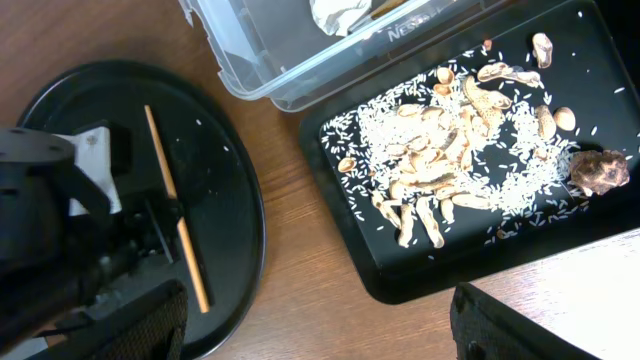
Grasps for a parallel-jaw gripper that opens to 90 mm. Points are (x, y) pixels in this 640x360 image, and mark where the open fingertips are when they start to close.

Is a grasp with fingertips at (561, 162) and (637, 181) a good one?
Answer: Yes

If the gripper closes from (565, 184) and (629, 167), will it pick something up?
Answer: Yes

